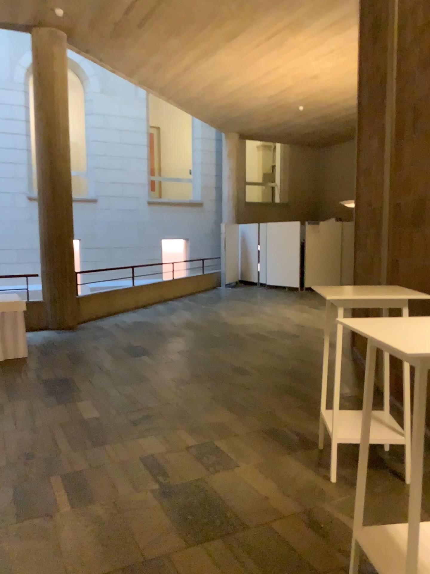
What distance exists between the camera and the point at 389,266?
175 inches

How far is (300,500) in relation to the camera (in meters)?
2.72

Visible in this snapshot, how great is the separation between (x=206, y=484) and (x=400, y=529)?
1292 mm

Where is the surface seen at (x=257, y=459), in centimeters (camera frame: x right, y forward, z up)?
(29, 319, -120)

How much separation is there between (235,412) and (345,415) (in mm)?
1498

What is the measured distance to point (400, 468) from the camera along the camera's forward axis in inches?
119

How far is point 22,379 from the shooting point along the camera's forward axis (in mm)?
4992

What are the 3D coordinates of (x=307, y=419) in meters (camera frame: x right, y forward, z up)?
(0.76, 3.89, -1.13)

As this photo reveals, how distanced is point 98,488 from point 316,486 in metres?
1.30

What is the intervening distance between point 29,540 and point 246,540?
1088 millimetres

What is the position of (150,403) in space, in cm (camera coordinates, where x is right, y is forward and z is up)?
(-58, 427, -110)

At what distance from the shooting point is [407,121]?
159 inches

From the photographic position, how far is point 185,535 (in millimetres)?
2418

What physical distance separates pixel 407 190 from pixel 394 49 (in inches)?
45.5

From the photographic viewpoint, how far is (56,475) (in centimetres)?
302

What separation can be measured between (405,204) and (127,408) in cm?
304

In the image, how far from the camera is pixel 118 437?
11.7 feet

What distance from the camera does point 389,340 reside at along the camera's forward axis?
1589 mm
